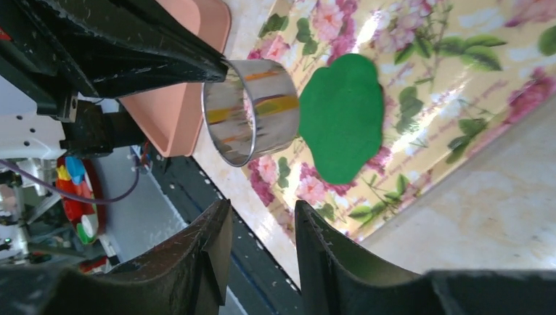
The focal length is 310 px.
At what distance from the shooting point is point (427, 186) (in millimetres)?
232

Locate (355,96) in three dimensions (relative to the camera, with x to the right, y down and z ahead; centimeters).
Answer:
(6.5, -5.1, 26.6)

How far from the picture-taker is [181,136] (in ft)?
1.458

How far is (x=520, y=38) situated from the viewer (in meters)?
0.190

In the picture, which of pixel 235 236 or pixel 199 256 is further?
pixel 235 236

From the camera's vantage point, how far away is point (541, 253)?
0.670 feet

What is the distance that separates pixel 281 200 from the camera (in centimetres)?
35.9

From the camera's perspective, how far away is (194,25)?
400mm

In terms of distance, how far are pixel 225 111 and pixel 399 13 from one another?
147 mm

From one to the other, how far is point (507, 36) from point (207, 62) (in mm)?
184

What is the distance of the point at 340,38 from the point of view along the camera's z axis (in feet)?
0.888

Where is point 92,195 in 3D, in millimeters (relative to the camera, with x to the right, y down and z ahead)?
(-495, 102, 818)

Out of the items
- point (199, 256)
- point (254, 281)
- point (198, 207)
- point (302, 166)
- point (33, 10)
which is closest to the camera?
point (199, 256)

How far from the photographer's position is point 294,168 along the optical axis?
0.336m

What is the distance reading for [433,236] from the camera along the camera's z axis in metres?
0.251

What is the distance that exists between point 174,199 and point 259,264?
21.1cm

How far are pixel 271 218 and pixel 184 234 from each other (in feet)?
0.951

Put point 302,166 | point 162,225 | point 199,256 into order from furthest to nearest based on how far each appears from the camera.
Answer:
point 162,225 → point 302,166 → point 199,256

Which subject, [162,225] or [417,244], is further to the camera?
[162,225]

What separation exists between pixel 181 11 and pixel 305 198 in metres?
0.295

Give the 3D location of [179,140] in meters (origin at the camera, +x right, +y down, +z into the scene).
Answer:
(-0.141, -0.024, 0.446)

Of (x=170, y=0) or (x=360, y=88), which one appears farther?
(x=170, y=0)

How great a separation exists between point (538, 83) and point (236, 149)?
0.191 m
